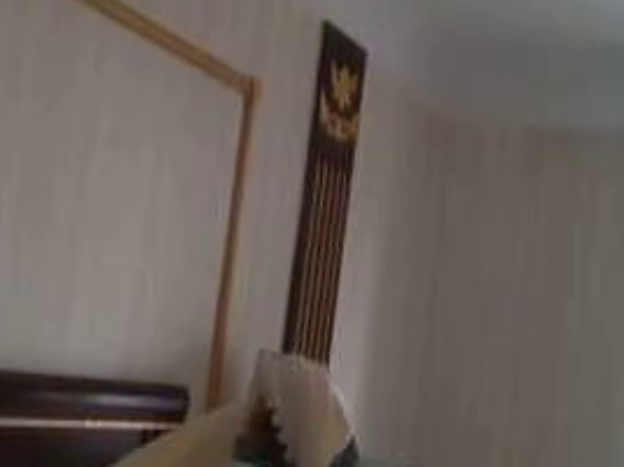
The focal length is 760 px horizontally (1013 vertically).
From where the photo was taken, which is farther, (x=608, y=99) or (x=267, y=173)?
(x=608, y=99)

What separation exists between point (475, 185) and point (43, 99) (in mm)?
2445

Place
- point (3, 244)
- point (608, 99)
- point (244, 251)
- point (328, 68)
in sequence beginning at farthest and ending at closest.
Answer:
point (608, 99) → point (328, 68) → point (244, 251) → point (3, 244)

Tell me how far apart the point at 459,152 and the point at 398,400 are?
0.984 metres

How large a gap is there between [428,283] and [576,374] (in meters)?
0.739

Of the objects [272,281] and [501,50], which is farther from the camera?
[501,50]

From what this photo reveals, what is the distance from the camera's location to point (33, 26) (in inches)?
73.74

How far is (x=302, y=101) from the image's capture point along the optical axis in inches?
113.10

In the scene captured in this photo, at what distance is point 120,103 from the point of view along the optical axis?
83.93 inches

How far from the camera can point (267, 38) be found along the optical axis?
8.806ft

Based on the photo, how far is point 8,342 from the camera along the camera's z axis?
6.158 feet

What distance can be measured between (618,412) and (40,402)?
2510 millimetres

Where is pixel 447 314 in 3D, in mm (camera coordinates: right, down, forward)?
(655, 294, 3826)

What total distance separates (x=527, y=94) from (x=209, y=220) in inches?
71.95

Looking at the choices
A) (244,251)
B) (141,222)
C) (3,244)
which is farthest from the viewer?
(244,251)

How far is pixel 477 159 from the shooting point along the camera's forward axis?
3854 millimetres

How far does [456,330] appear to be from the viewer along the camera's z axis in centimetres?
379.2

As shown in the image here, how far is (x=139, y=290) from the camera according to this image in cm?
224.3

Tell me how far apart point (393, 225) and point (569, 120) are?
34.26 inches

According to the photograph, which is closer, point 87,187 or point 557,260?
point 87,187

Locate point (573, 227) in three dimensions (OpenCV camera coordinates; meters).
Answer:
(1.185, -0.023, 3.600)

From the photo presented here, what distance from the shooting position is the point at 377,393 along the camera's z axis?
137.37 inches

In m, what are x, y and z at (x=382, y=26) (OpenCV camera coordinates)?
(0.294, -0.668, 3.290)
